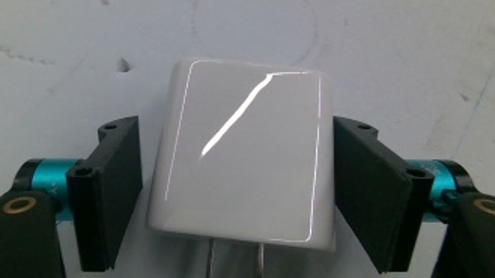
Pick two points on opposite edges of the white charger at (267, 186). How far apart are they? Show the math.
Physical span ≈ 4.1 cm
Edge pixels: (156, 175), (332, 194)
Apparent span = √((332 − 156)² + (194 − 175)²) = 177 px
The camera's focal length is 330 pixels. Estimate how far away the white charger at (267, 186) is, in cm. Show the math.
Distance from the camera = focal length × physical span / apparent span = 330 × 4.1 / 177 = 7.6 cm
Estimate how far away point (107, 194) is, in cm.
7.0
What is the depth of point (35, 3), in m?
0.133
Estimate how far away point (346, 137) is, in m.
0.082
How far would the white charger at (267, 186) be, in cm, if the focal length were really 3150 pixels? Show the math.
Distance from the camera = focal length × physical span / apparent span = 3150 × 4.1 / 177 = 73.0 cm
